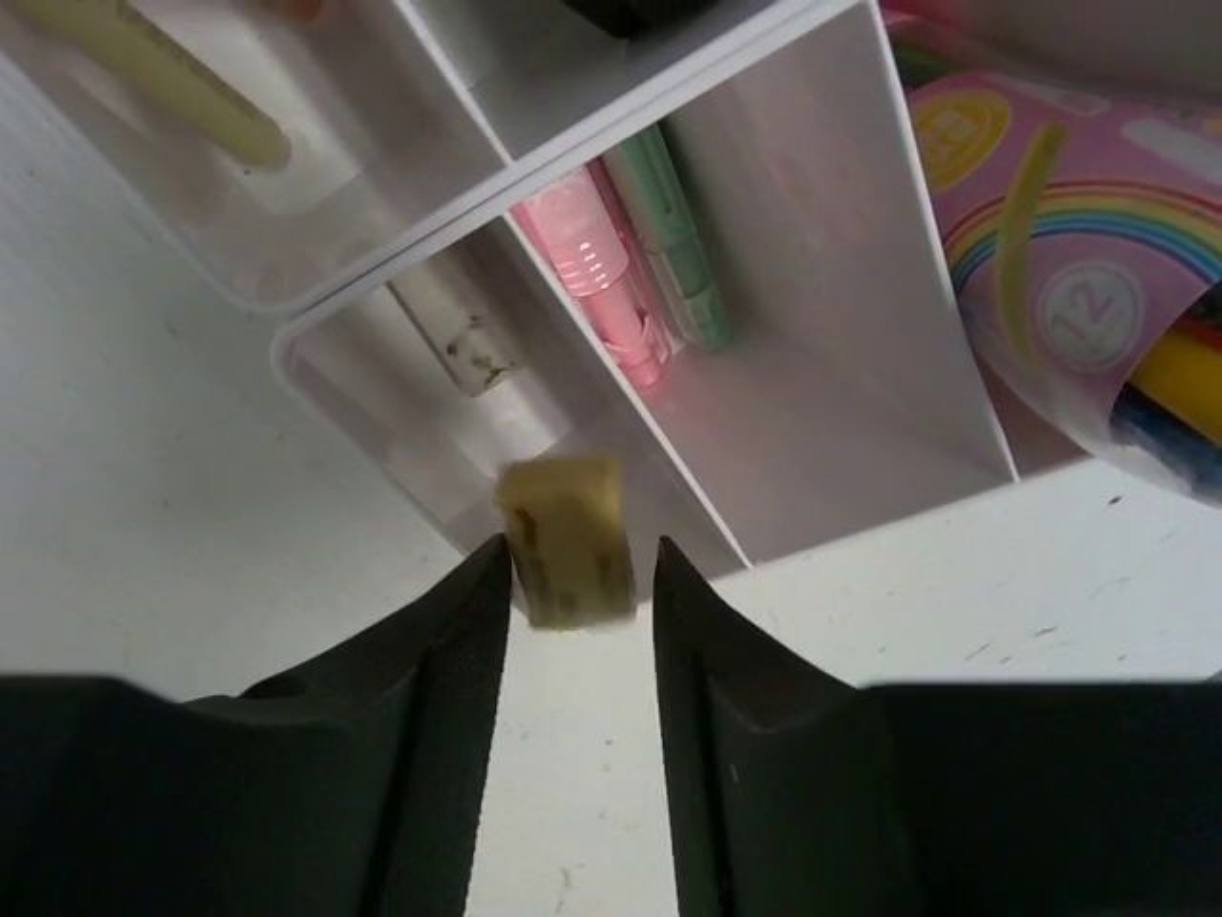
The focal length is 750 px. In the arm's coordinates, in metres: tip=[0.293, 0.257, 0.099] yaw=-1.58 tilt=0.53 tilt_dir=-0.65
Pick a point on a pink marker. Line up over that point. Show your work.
Pink marker: at (602, 258)
Where the gripper would land: (579, 553)
Offset right in the picture ≈ 0.028 m
Offset up in the picture ≈ 0.042 m
Picture right, in the arm's axes = (cos(yaw), sin(yaw)) = (cos(-1.58), sin(-1.58)) = (-0.009, -1.000)
Picture up, in the arm's axes = (-sin(yaw), cos(yaw)) = (1.000, -0.009)
Move = offset right × picture right + offset up × picture up = 0.028 × (-0.009, -1.000) + 0.042 × (1.000, -0.009) = (0.042, -0.028) m
Target = tip + move = (0.293, 0.257) + (0.042, -0.028) = (0.335, 0.229) m
Distance to move = √(0.042² + (-0.028)²) = 0.050 m
Already lined up (within 0.02 m)? 0.050 ≥ 0.02, so no
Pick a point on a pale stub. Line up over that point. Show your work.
Pale stub: at (455, 331)
Where the gripper would land: (579, 553)
Offset right in the picture ≈ -0.011 m
Offset up in the picture ≈ 0.025 m
Picture right, in the arm's axes = (cos(yaw), sin(yaw)) = (cos(-1.58), sin(-1.58)) = (-0.009, -1.000)
Picture up, in the arm's axes = (-sin(yaw), cos(yaw)) = (1.000, -0.009)
Move = offset right × picture right + offset up × picture up = -0.011 × (-0.009, -1.000) + 0.025 × (1.000, -0.009) = (0.025, 0.011) m
Target = tip + move = (0.293, 0.257) + (0.025, 0.011) = (0.318, 0.268) m
Distance to move = √(0.025² + 0.011²) = 0.027 m
Already lined up (within 0.02 m)? 0.027 ≥ 0.02, so no
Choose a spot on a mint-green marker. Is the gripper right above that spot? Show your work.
Mint-green marker: at (688, 268)
Where the gripper would land: (579, 553)
Offset right in the picture ≈ 0.049 m
Offset up in the picture ≈ 0.040 m
Picture right, in the arm's axes = (cos(yaw), sin(yaw)) = (cos(-1.58), sin(-1.58)) = (-0.009, -1.000)
Picture up, in the arm's axes = (-sin(yaw), cos(yaw)) = (1.000, -0.009)
Move = offset right × picture right + offset up × picture up = 0.049 × (-0.009, -1.000) + 0.040 × (1.000, -0.009) = (0.040, -0.049) m
Target = tip + move = (0.293, 0.257) + (0.040, -0.049) = (0.333, 0.208) m
Distance to move = √(0.040² + (-0.049)²) = 0.063 m
Lined up (within 0.02 m)? 0.063 ≥ 0.02, so no
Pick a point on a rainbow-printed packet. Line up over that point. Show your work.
Rainbow-printed packet: at (1070, 251)
Where the gripper would land: (579, 553)
Offset right in the picture ≈ 0.057 m
Offset up in the picture ≈ 0.065 m
Picture right, in the arm's axes = (cos(yaw), sin(yaw)) = (cos(-1.58), sin(-1.58)) = (-0.009, -1.000)
Picture up, in the arm's axes = (-sin(yaw), cos(yaw)) = (1.000, -0.009)
Move = offset right × picture right + offset up × picture up = 0.057 × (-0.009, -1.000) + 0.065 × (1.000, -0.009) = (0.064, -0.058) m
Target = tip + move = (0.293, 0.257) + (0.064, -0.058) = (0.357, 0.199) m
Distance to move = √(0.064² + (-0.058)²) = 0.086 m
Already lined up (within 0.02 m)? 0.086 ≥ 0.02, so no
